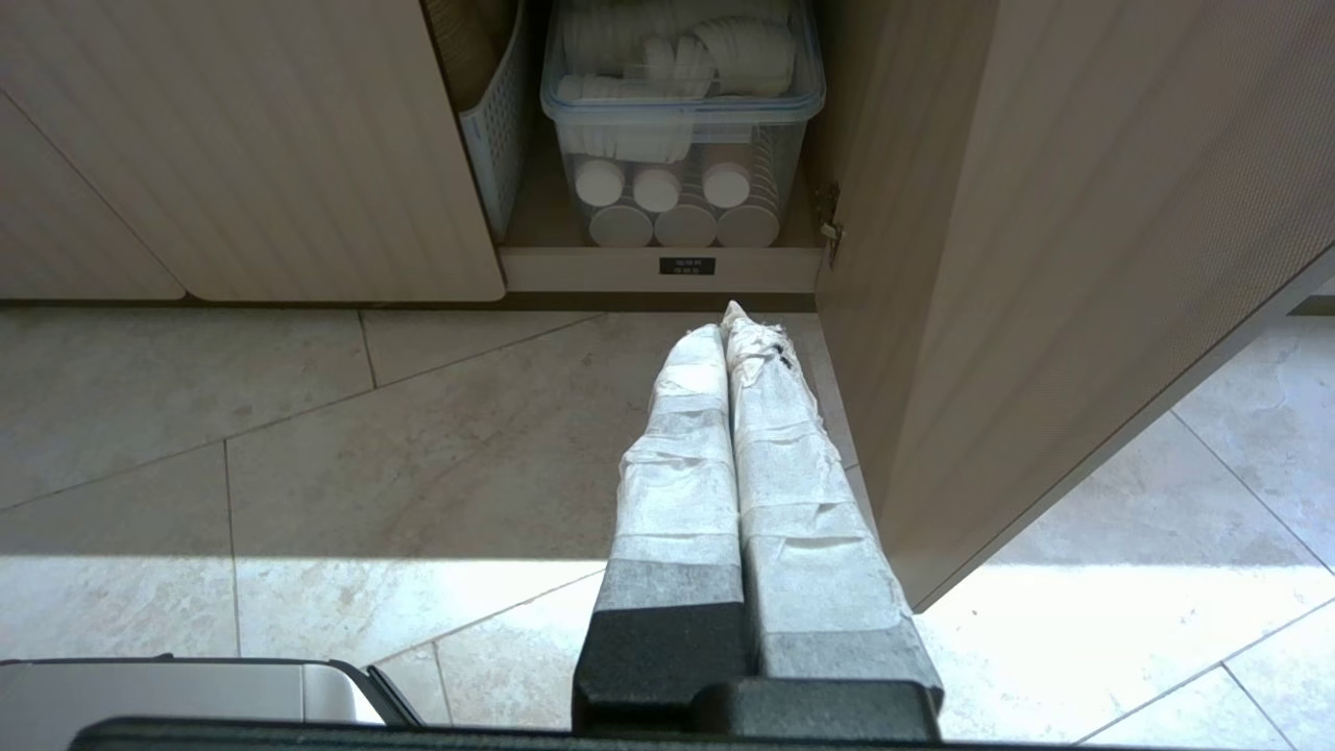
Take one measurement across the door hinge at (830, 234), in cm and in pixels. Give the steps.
Real span ~ 9.6 cm
Endpoints: (825, 184), (834, 261)
Apparent span = sqrt((834 - 825)**2 + (261 - 184)**2) = 78 px
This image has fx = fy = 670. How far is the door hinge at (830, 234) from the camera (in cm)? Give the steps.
Distance from the camera = focal length * real span / apparent span = 670 * 9.6 / 78 = 82.5 cm
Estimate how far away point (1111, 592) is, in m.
0.721
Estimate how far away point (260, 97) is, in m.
0.639
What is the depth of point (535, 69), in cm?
93.5
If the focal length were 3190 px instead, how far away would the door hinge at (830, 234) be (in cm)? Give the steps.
Distance from the camera = focal length * real span / apparent span = 3190 * 9.6 / 78 = 392.6 cm
